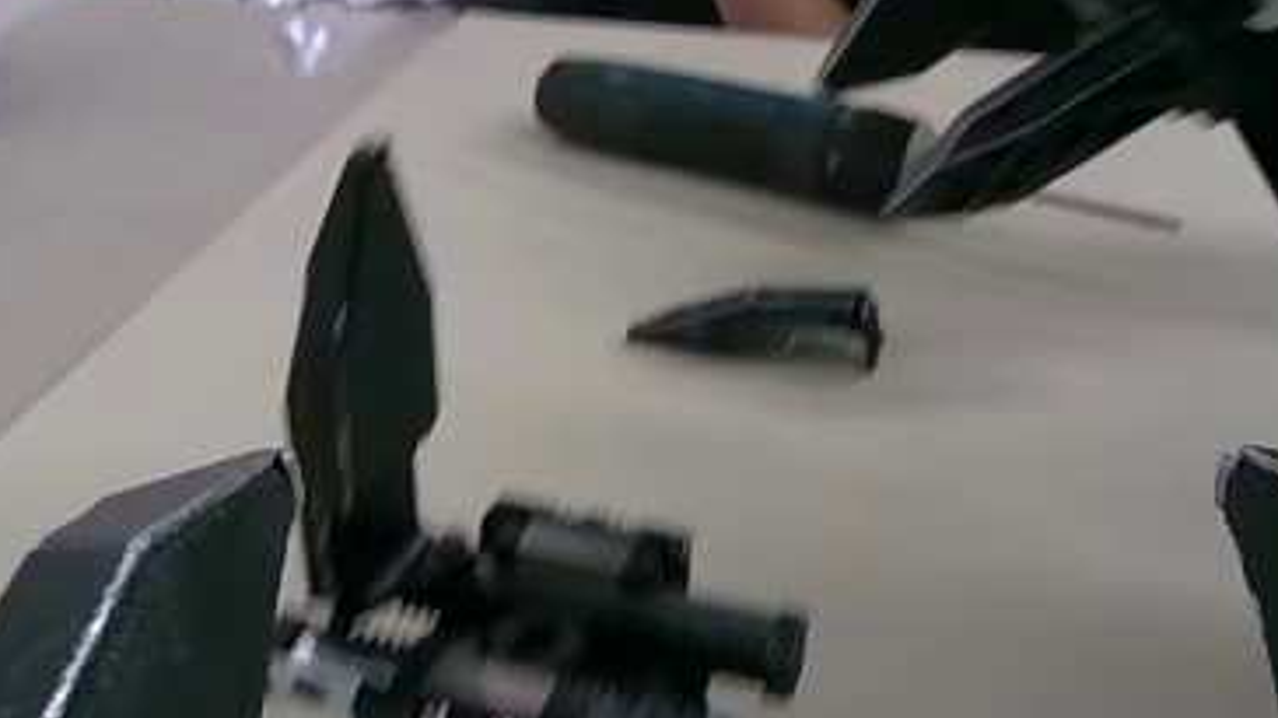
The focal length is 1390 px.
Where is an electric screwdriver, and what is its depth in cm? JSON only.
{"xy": [726, 134], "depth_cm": 53.3}
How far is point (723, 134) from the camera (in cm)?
53.4
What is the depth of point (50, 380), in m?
0.404
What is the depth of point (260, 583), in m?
0.092
